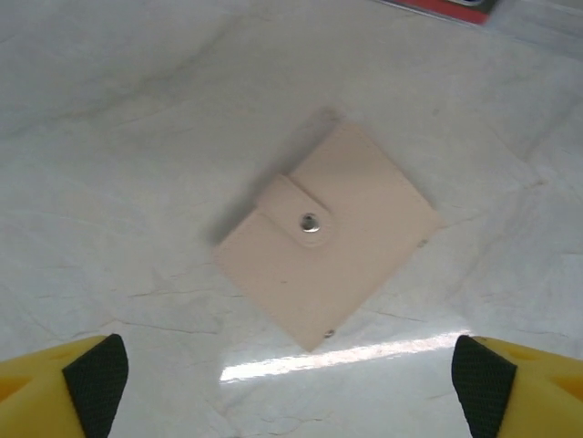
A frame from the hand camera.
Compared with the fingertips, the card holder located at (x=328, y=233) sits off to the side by 2.2 centimetres to the right.
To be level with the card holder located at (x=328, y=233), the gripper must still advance 9.8 centimetres.
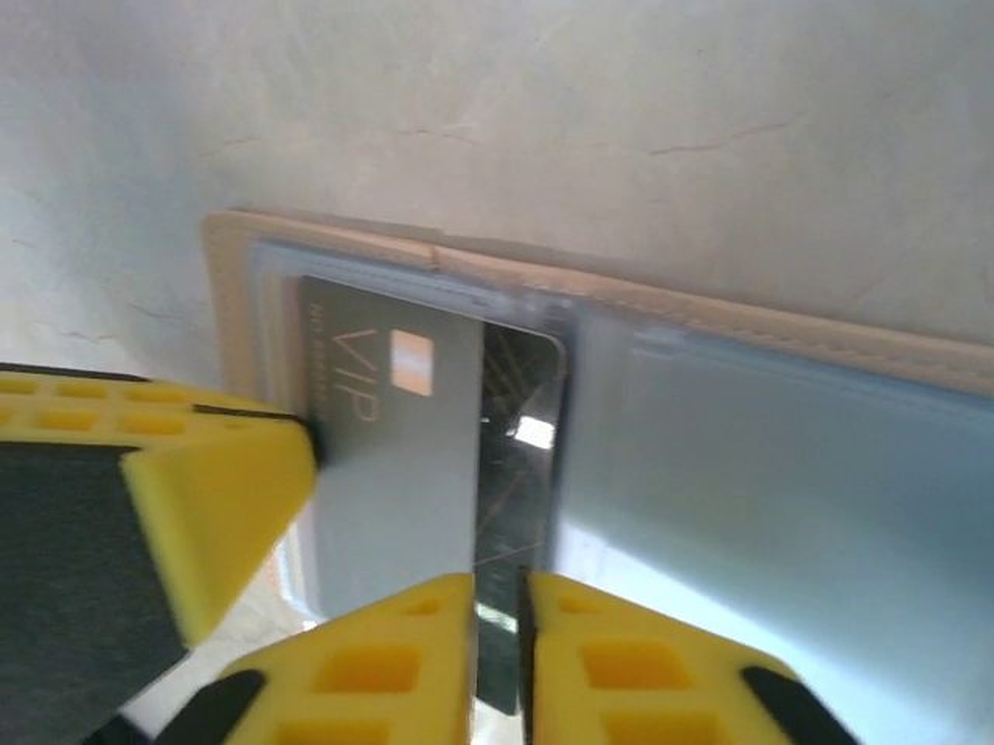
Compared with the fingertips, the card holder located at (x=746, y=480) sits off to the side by 3.7 centimetres to the right.
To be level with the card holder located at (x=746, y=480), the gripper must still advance 0.7 centimetres.
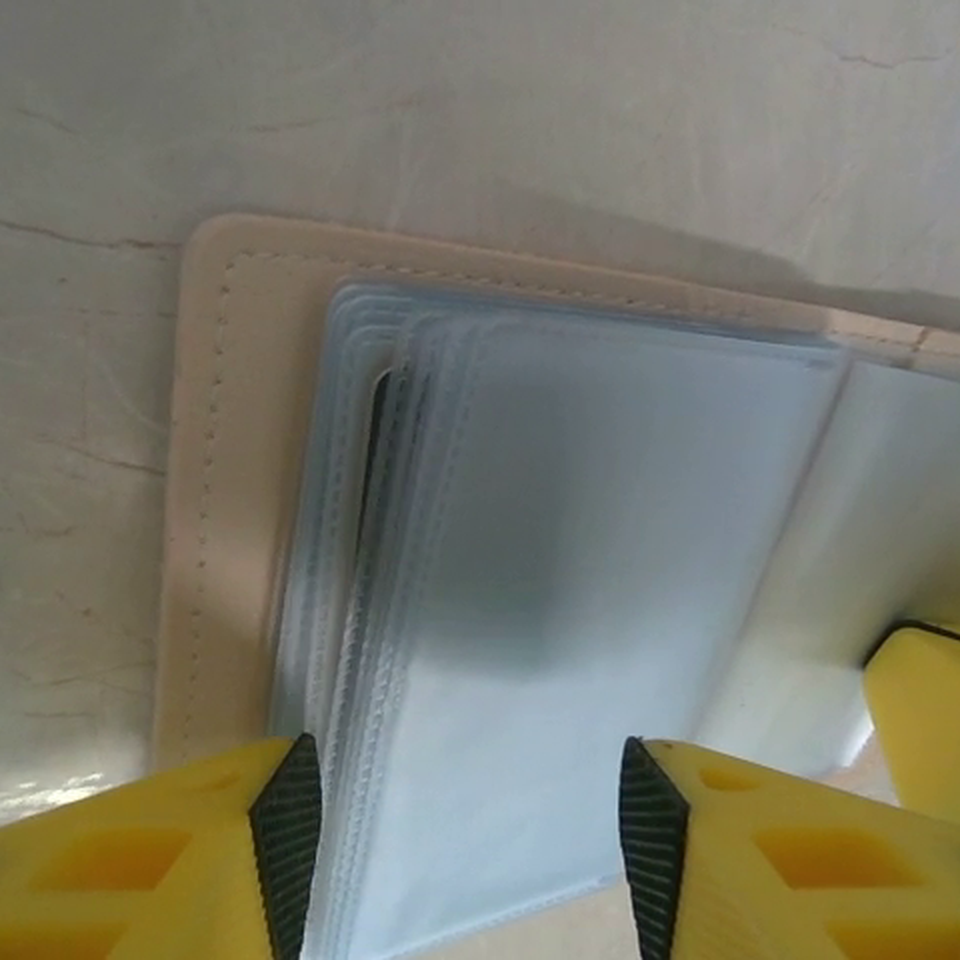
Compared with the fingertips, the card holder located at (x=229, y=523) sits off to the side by 2.7 centimetres to the left.
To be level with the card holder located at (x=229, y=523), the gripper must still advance 1.0 centimetres.
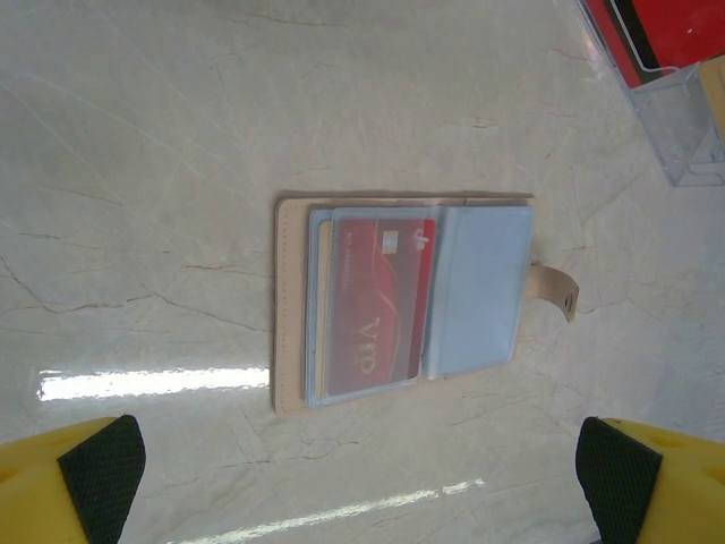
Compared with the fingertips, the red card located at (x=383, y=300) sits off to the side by 1.3 centimetres to the right.
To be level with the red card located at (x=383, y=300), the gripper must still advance 12.1 centimetres.
